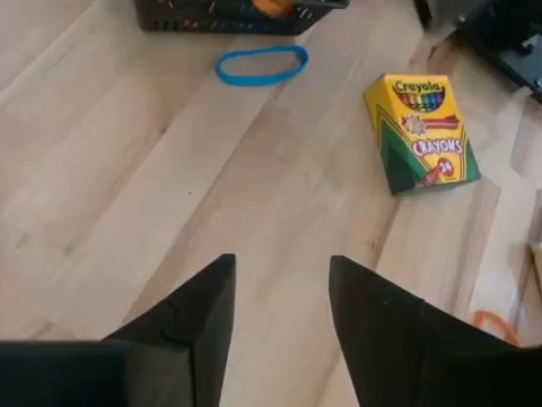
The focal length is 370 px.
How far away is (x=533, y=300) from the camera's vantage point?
13.24 inches

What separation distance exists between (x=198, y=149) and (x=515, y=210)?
0.304 meters

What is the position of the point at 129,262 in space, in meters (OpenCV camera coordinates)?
(-0.087, 0.036, 0.220)

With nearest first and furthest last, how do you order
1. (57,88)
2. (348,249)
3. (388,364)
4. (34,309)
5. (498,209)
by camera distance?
1. (388,364)
2. (34,309)
3. (57,88)
4. (348,249)
5. (498,209)

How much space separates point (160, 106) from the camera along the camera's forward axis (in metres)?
0.251

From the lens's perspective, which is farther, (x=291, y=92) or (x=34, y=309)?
(x=291, y=92)

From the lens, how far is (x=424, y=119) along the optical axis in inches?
11.95

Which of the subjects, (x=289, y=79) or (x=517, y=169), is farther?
(x=517, y=169)

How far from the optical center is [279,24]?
281 mm

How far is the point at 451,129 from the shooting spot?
0.311m

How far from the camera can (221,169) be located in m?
0.256

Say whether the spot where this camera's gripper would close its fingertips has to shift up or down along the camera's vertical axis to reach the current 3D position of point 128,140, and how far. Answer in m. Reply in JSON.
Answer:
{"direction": "up", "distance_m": 0.060}

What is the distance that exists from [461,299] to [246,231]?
0.627ft

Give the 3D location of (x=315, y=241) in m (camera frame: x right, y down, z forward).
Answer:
(0.032, 0.028, 0.270)

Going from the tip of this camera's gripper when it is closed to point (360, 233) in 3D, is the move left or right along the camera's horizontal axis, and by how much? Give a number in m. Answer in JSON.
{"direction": "right", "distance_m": 0.063}

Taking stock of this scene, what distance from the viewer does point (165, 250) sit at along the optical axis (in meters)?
0.230

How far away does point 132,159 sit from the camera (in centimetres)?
23.5

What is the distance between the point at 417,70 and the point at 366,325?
1.092 feet

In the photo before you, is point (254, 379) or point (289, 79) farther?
point (289, 79)

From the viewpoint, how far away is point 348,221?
284 mm

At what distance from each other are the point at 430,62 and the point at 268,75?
178mm

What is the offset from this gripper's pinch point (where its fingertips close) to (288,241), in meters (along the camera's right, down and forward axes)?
(0.007, 0.008, 0.153)

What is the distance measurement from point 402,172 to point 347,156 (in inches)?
1.76

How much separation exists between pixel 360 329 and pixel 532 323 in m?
0.333

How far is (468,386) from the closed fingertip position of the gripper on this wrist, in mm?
64

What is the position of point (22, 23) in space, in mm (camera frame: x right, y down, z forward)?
(-162, -118, 230)

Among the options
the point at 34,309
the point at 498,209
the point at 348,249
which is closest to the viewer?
the point at 34,309
